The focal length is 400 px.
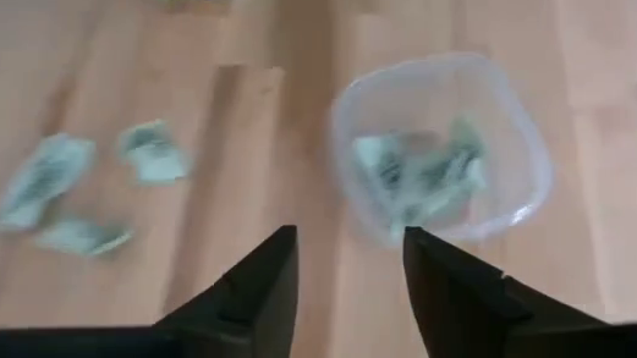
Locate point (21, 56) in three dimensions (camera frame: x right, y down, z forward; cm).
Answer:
(-20.3, -8.4, 26.6)

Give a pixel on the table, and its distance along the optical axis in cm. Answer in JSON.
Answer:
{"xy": [605, 98], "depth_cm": 23.7}

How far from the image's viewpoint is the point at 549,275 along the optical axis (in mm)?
201

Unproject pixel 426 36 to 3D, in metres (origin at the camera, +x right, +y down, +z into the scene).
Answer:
(0.071, -0.095, 0.260)

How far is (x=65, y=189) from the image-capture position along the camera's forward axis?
0.748ft

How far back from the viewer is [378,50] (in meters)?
0.257

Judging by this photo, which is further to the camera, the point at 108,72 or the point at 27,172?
the point at 108,72

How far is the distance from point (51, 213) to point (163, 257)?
73mm

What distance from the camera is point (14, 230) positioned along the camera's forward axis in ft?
0.727

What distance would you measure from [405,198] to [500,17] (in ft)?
0.485

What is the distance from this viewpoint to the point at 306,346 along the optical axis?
19.4 centimetres

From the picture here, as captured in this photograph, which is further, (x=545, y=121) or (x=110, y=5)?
(x=110, y=5)

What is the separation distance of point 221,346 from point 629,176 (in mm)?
253

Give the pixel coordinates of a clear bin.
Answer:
[441, 147]

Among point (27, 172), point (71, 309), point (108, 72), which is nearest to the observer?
point (71, 309)

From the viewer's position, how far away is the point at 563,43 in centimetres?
25.3

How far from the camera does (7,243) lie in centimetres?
21.9

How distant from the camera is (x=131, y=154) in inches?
9.21

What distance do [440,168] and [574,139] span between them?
0.267 ft
